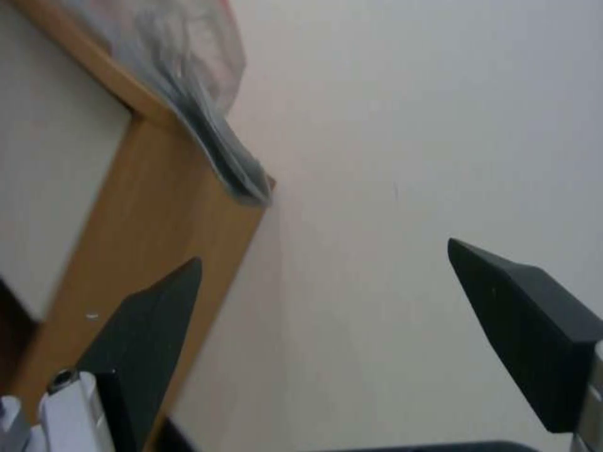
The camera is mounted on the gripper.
In this picture, how far from the camera is the point at <299, 388>, in cm? Format: JSON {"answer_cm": 52.1}
how far away is the point at <355, 113> from the camera in this shot
Report lengths in cm. Format: JSON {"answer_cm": 51.8}
What is the true 3D distance from the point at <296, 64> to the point at <355, 113>, in cm? Format: JSON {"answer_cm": 12.7}
Which has the lower depth value, the point at <213, 353> or the point at <581, 142>? Format: JSON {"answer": "point at <581, 142>"}
Depth of the point at <497, 242> from the viewer, in cm? Format: JSON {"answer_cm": 45.7}
